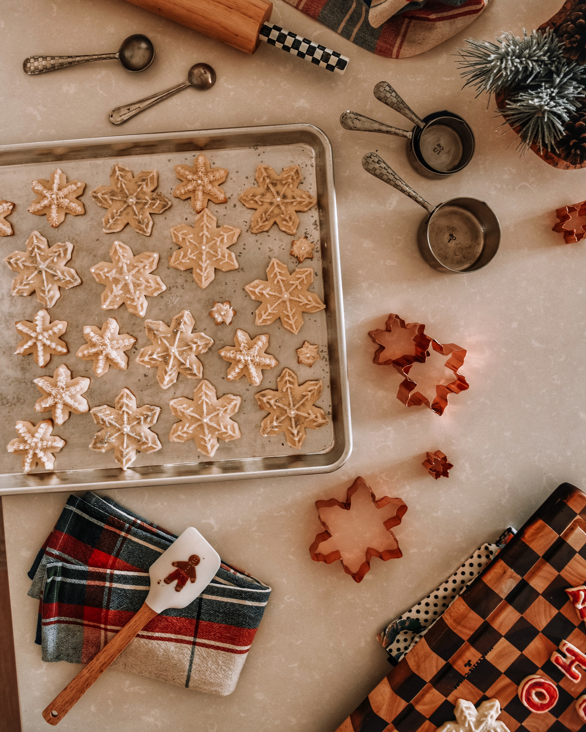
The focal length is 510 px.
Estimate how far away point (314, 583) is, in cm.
49.3
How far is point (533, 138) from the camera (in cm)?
44.4
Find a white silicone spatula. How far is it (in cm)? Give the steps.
Location: (161, 596)
Edge pixels: (48, 722), (208, 543)
Span in the image = √((208 - 48)² + (722 - 543)²) = 240 px
Actual span ≈ 21.9 cm
Distance from the camera = focal length × actual span / span in the image = 510 × 21.9 / 240 = 46.5 cm
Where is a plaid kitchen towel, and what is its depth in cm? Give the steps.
Location: (119, 587)
Edge pixels: (39, 552), (246, 653)
Span in the image = √((246 - 39)² + (653 - 552)²) = 230 px
Actual span ≈ 21.4 cm
Distance from the camera = focal length × actual span / span in the image = 510 × 21.4 / 230 = 47.5 cm
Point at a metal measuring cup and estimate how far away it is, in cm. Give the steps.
Location: (447, 225)
Edge pixels: (363, 158), (491, 260)
Span in the image = √((491 - 363)² + (260 - 158)²) = 164 px
Actual span ≈ 15.7 cm
Distance from the camera = focal length × actual span / span in the image = 510 × 15.7 / 164 = 48.8 cm
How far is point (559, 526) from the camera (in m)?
0.454
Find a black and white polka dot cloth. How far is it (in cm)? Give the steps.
Location: (436, 602)
Edge pixels: (386, 650), (512, 528)
Span in the image = √((512 - 386)² + (650 - 528)²) = 175 px
Actual span ≈ 16.7 cm
Distance from the camera = focal length × actual span / span in the image = 510 × 16.7 / 175 = 48.7 cm
